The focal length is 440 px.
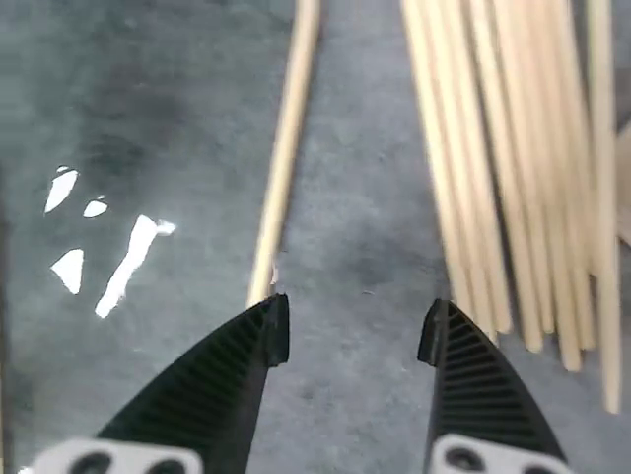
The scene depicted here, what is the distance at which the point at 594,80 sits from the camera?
146mm

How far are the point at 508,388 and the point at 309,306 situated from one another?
0.082 metres

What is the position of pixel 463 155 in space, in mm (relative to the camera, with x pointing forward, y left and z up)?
(148, -46, 27)

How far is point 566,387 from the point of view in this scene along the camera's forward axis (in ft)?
0.541

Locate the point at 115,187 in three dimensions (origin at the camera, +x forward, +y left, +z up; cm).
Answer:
(15.5, 7.2, 1.7)

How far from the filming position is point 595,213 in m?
0.149

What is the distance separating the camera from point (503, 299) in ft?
0.513

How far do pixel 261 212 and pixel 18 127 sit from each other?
0.087 m

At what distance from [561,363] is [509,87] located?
0.100 m

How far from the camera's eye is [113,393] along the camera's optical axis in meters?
0.167

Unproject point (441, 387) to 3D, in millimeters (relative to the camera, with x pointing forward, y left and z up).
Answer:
(93, -24, -31)

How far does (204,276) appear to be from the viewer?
0.160m

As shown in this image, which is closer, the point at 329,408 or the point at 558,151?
the point at 558,151

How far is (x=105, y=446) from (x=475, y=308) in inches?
4.84

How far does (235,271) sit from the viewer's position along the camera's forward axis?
0.159m

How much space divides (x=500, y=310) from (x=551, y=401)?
0.140 feet

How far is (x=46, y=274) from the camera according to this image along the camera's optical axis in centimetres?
16.0

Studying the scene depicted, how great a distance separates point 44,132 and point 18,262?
0.155ft

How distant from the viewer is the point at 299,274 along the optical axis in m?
0.159

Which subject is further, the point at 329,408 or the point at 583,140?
the point at 329,408
